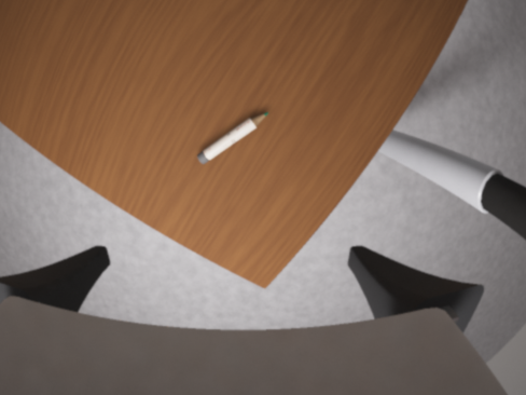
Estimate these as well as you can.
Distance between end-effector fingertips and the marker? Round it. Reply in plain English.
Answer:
Distance from the fingertips to the marker: 26 centimetres.
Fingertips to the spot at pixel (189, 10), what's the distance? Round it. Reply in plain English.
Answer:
The spot at pixel (189, 10) lies roughly 34 centimetres from the fingertips.
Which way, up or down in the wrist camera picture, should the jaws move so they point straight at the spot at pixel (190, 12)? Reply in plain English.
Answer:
To be aimed dead at the spot at pixel (190, 12), I should move in my camera view up.
